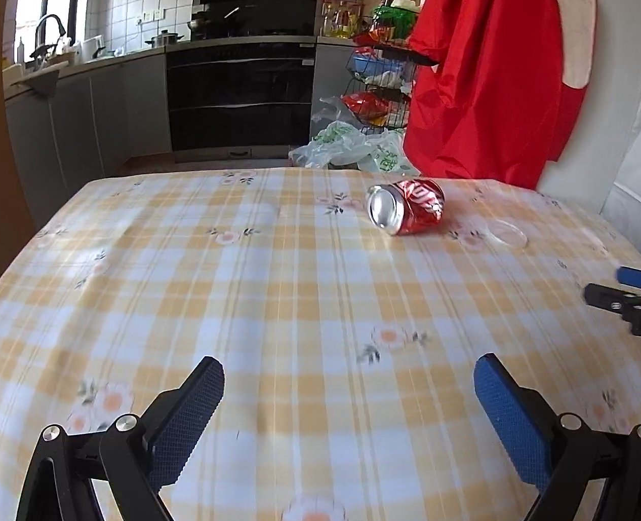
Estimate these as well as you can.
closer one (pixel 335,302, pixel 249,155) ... pixel 335,302
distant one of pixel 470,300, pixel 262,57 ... pixel 262,57
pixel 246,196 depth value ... 44.7 cm
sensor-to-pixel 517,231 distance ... 41.8 cm
